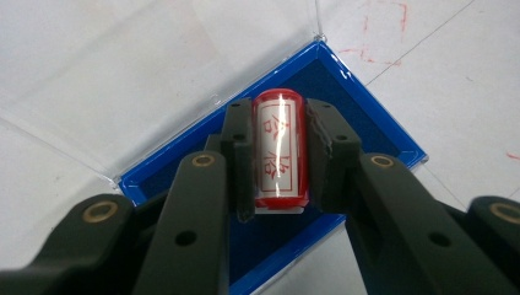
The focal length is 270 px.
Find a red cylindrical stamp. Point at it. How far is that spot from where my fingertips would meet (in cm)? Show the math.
Where the fingertips would meet: at (271, 136), depth ≈ 10.8 cm
Red cylindrical stamp: at (279, 105), depth ≈ 9.7 cm
Forward = object depth - fingertip depth = 9.7 - 10.8 = -1.1 cm
Right of the fingertips ≈ 0.2 cm
Down from the fingertips ≈ -1.1 cm
Total distance = sqrt(forward^2 + right^2 + down^2) = sqrt((-1.1)^2 + 0.2^2 + (-1.1)^2) = 1.6 cm
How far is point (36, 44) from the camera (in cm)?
17.5
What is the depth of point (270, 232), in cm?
12.8
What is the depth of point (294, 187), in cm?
9.3
